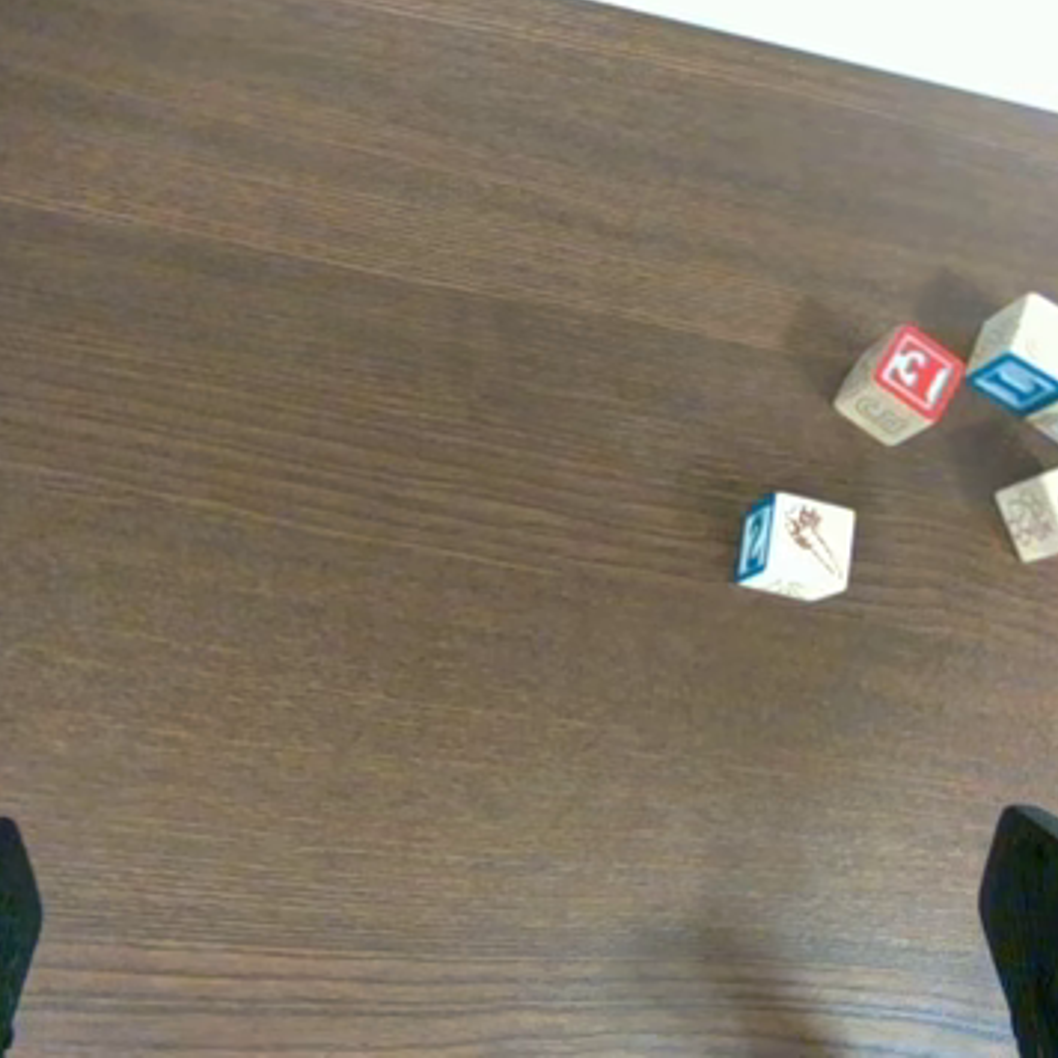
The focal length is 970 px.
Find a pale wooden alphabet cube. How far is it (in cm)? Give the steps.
Position in the image: (794, 542)
Edges: (745, 538), (847, 555)
Size in pixels = √((847 - 745)² + (555 - 538)²) = 103 px
True size ≈ 3.6 cm
Depth = focal length · true size / size in pixels = 970 · 3.6 / 103 = 33.9 cm
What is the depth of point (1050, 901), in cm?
8.5
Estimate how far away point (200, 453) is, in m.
0.345
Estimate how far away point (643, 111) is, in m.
0.411
